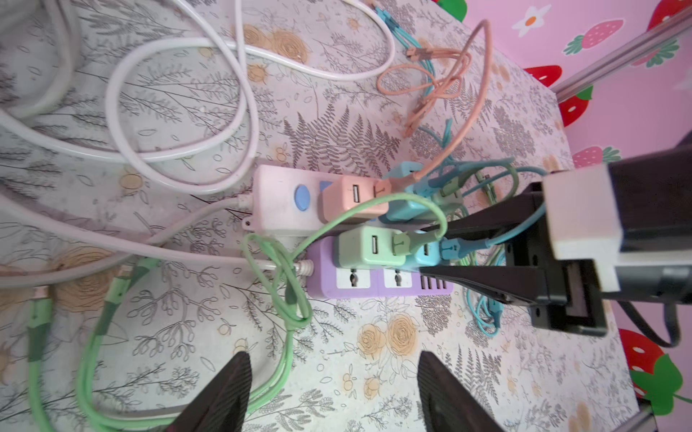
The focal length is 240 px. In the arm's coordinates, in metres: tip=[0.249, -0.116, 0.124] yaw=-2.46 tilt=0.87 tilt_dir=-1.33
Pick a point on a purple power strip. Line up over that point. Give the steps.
Purple power strip: at (322, 264)
Where the gripper would land: (266, 335)
Offset right in the image ≈ 0.033 m
Offset up in the image ≈ 0.052 m
Image right, in the arm's axes = (cos(yaw), sin(yaw)) = (cos(-2.46), sin(-2.46)) = (-0.777, -0.630)
Image up, in the arm's axes = (-sin(yaw), cos(yaw)) = (0.630, -0.777)
Move = offset right * image right + offset up * image up = 0.033 * (-0.777, -0.630) + 0.052 * (0.630, -0.777) = (0.007, -0.061) m
Goal = tip + move = (0.249, -0.116) + (0.007, -0.061) = (0.256, -0.177) m
Distance to move = sqrt(0.007^2 + (-0.061)^2) = 0.061 m
Lined up already (within 0.02 m)? 0.061 >= 0.02, so no
